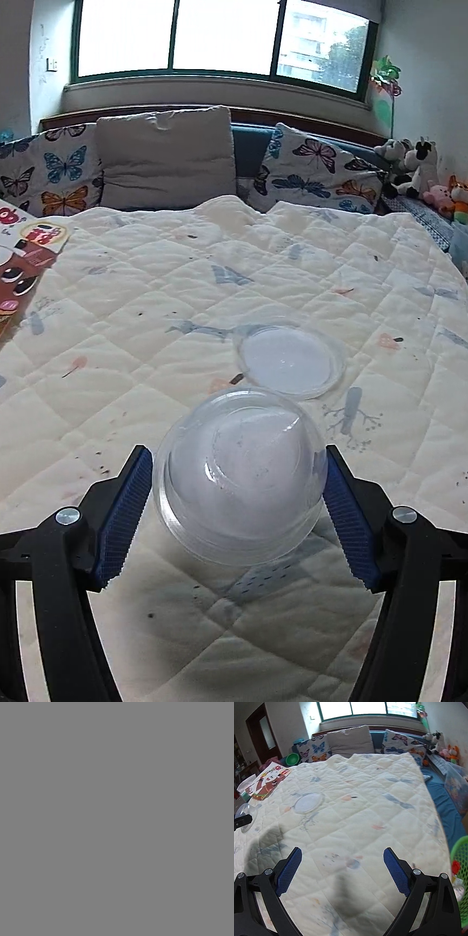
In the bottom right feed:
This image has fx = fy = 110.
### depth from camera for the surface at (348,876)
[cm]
About 16.0 centimetres.

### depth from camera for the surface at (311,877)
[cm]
About 16.2 centimetres.

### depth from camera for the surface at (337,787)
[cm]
About 32.4 centimetres.

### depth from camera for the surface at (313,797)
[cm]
About 30.7 centimetres.

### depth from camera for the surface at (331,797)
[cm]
About 29.3 centimetres.

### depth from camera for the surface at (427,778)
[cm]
About 83.1 centimetres.

